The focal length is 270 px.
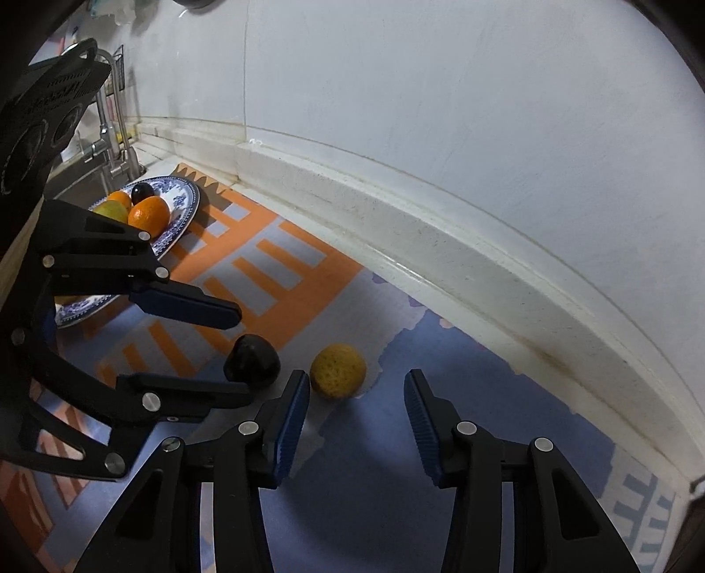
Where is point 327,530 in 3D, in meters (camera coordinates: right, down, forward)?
(-0.013, 0.102, 0.090)

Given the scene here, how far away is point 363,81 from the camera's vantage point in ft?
0.447

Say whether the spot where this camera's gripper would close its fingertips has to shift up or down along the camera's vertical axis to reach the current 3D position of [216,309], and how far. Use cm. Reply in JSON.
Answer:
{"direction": "up", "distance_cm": 3.3}

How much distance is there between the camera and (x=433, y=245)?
174 mm

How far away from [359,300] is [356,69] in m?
0.159

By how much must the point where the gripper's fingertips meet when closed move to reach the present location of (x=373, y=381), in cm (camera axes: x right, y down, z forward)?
(0.8, 0.5, 1.0)

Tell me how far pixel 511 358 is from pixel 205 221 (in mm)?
264

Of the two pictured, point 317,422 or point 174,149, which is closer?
point 317,422

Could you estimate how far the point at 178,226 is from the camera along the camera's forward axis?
18.2 centimetres

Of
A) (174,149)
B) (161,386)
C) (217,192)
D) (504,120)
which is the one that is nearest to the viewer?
(161,386)

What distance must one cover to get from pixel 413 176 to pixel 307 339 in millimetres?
126

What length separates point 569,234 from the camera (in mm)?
121

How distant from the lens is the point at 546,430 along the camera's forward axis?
4.89 inches

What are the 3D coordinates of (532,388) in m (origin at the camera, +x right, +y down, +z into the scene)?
(0.112, 0.055, 0.140)

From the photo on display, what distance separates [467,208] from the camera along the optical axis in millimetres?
156

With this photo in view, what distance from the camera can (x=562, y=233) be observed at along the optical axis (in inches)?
4.89

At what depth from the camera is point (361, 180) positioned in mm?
188

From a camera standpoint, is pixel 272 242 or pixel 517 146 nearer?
pixel 517 146

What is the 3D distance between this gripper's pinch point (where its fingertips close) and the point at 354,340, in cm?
2.9

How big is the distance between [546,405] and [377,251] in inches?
6.46

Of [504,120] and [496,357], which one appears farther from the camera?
[496,357]

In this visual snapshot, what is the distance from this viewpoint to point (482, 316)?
175 mm

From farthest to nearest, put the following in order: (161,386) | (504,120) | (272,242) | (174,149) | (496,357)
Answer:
(174,149), (272,242), (496,357), (504,120), (161,386)

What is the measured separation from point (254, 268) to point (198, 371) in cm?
8.1

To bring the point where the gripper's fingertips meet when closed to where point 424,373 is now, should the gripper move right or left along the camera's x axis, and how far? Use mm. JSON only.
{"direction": "right", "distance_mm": 37}

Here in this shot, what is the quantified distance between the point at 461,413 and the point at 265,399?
0.339 ft

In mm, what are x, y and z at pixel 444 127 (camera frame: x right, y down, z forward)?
(52, -105, 131)
